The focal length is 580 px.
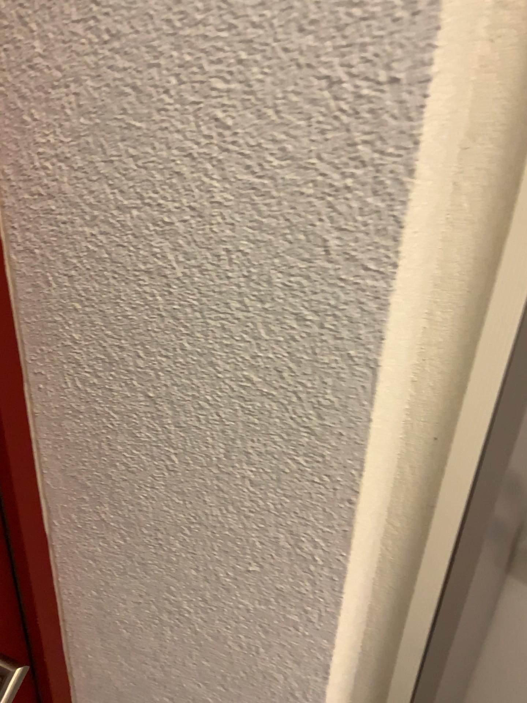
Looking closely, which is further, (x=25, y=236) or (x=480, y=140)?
(x=480, y=140)

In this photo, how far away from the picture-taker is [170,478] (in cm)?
49

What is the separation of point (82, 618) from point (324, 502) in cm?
37

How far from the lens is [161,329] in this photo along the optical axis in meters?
0.43

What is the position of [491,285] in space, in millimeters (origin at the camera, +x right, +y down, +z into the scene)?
(239, -61, 611)

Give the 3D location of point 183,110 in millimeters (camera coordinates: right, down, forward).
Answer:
(-47, -140, 351)

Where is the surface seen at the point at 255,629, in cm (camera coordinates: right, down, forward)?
(-1, 25, 52)

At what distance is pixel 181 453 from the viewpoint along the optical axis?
47cm

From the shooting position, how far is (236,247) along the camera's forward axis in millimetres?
375

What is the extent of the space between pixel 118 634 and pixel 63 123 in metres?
0.51

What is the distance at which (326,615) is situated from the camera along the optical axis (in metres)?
0.48

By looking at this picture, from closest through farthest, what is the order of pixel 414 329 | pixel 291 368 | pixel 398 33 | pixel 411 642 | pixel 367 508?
pixel 398 33 < pixel 291 368 < pixel 367 508 < pixel 414 329 < pixel 411 642

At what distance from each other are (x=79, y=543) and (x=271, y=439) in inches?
11.0

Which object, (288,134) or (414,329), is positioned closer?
(288,134)

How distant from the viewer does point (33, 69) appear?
0.39 meters

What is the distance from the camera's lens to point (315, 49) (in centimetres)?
31

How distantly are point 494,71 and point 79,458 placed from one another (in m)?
0.53

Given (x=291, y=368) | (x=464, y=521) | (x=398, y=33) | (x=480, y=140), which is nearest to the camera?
(x=398, y=33)

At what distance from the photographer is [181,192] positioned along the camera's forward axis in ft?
1.23

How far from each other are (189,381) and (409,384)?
0.38 meters

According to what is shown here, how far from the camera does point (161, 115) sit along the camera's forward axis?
359mm

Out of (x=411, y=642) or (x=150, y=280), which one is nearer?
(x=150, y=280)

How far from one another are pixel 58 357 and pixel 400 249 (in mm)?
298
